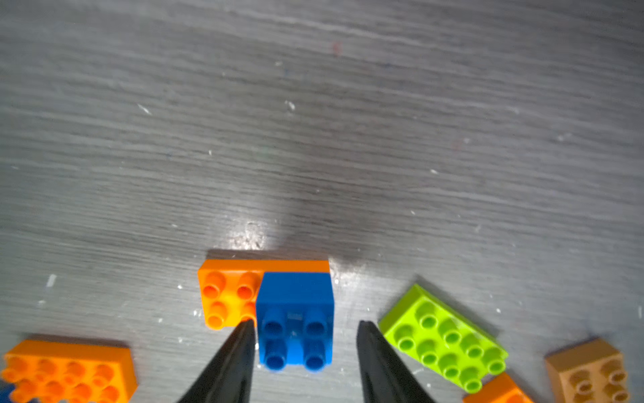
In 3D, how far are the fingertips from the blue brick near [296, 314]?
1.5 centimeters.
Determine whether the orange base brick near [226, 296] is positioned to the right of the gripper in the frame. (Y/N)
N.
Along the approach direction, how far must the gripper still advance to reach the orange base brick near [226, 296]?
1.6 centimeters.
